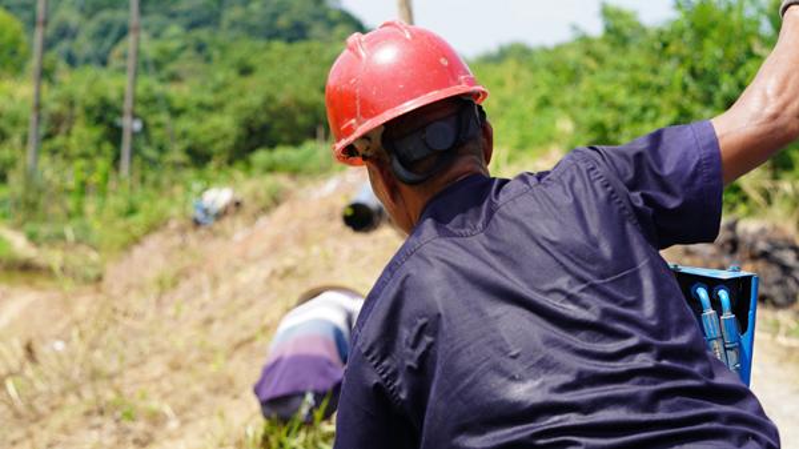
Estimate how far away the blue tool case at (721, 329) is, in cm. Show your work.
Edge pixels: (747, 271), (747, 386)
True size ≈ 27.1 cm
Size in pixels = 386 − 271 = 115 px
Focal length ≈ 900 px
Depth = focal length × true size ÷ size in pixels = 900 × 27.1 ÷ 115 = 212.1 cm
